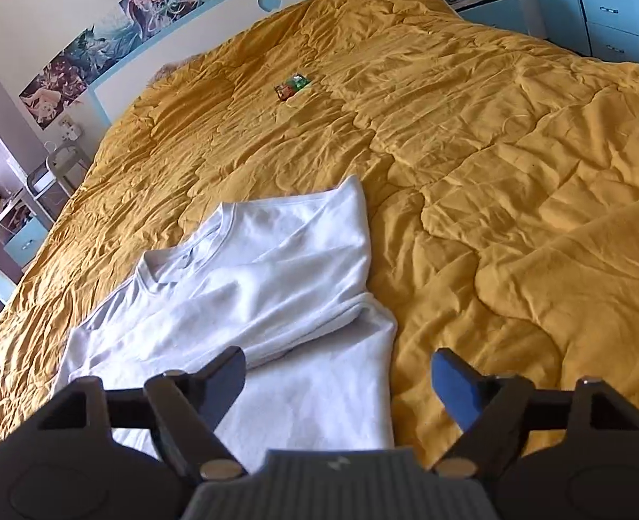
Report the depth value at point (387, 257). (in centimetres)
34.4 centimetres
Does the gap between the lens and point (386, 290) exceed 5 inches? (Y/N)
Y
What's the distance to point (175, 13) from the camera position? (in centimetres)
156.3 centimetres
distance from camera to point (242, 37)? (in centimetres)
138.6 centimetres
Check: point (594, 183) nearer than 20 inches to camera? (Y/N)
Y
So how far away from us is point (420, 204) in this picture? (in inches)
14.9 inches
